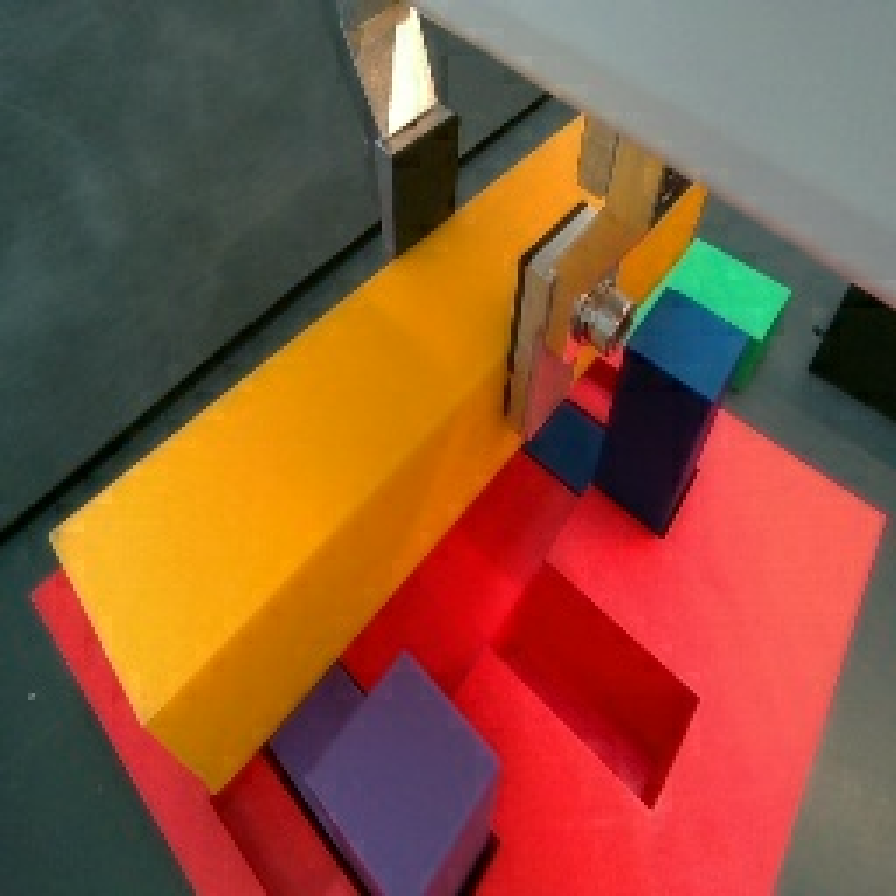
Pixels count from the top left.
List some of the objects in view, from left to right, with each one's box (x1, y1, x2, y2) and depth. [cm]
- red board with slots: [35, 413, 882, 896], 19.8 cm
- purple block: [270, 665, 364, 794], 18.9 cm
- purple block: [304, 654, 497, 896], 11.4 cm
- black object: [374, 105, 458, 256], 12.9 cm
- dark blue block: [525, 402, 606, 494], 24.1 cm
- dark blue block: [595, 290, 749, 536], 17.3 cm
- green block: [637, 238, 791, 388], 31.4 cm
- black object: [808, 287, 896, 420], 30.3 cm

